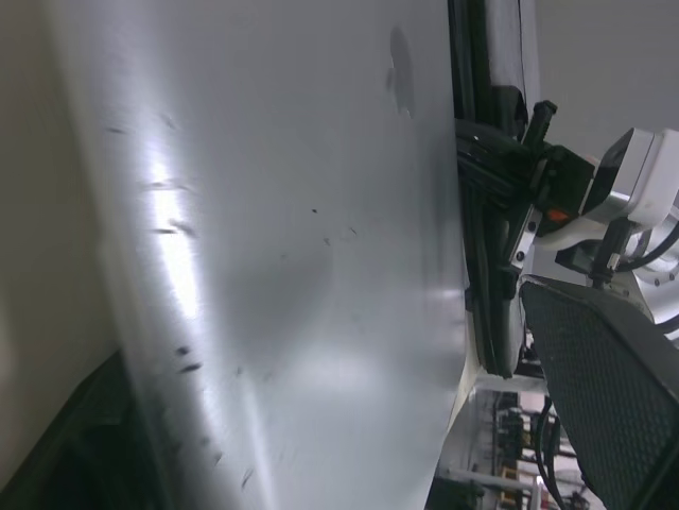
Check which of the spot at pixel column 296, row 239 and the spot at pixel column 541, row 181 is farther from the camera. the spot at pixel column 541, row 181
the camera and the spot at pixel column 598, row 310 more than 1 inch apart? yep
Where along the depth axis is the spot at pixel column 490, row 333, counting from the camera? roughly 13.4 inches
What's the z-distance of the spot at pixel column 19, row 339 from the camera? roughly 2.6 inches
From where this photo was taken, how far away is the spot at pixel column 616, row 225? roughly 8.7 inches
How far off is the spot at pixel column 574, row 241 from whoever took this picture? roughly 10.1 inches
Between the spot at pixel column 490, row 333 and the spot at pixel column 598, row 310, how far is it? roughly 11.2 inches
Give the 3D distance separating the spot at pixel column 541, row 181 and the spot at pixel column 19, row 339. roughly 10.4 inches
